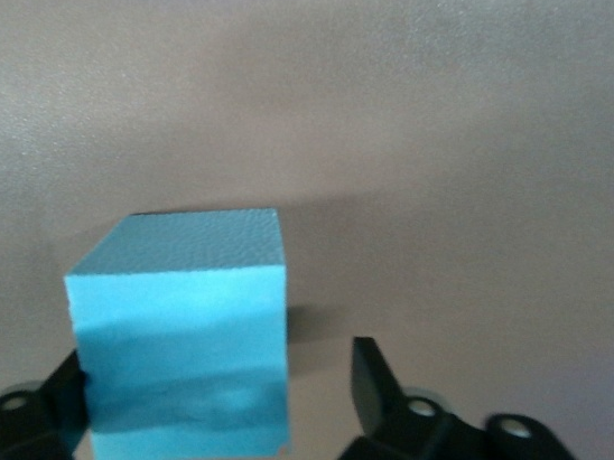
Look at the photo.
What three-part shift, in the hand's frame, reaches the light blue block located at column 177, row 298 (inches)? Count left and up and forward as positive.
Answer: (0.4, 1.5, -1.8)
